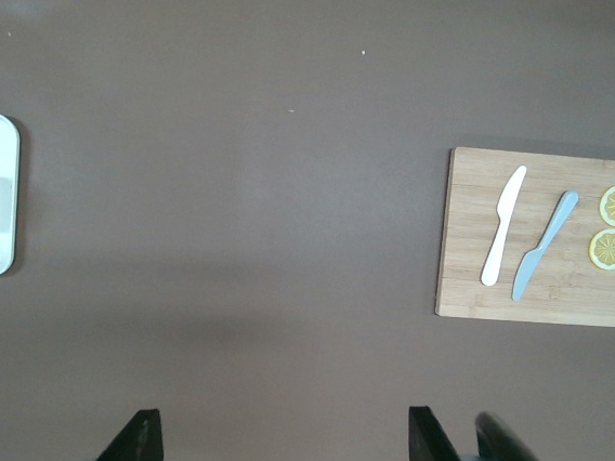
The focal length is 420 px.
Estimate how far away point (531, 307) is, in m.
0.596
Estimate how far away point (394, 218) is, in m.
0.593
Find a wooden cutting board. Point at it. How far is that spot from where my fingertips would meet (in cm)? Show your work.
Where the fingertips would meet: at (284, 413), depth ≈ 16.4 cm
Wooden cutting board: at (571, 291), depth ≈ 59.5 cm
Ahead = object depth − fingertip depth = 59.5 − 16.4 = 43.1 cm
Right of the fingertips ≈ 38.1 cm
Down from the fingertips ≈ -1.6 cm
Distance = √(ahead² + right² + down²) = √(43.1² + 38.1² + (-1.6)²) = 57.5 cm
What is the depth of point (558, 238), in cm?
58.7
